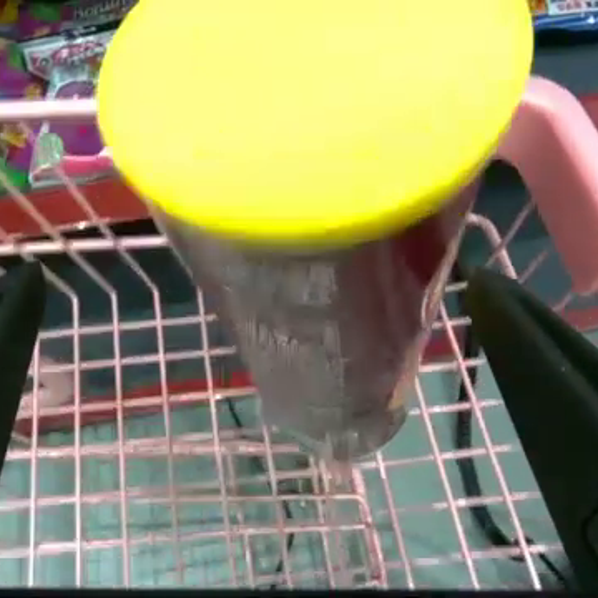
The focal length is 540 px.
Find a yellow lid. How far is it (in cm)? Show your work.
Pixel: (306, 115)
Opposite edges: (100, 122), (507, 122)
Span in pixels = 507 − 100 = 407 px
Actual span ≈ 5.9 cm
Depth = focal length × actual span ÷ span in pixels = 540 × 5.9 ÷ 407 = 7.8 cm
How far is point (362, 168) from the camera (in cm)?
7.4
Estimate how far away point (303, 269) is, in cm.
8.0
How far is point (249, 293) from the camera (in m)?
0.090
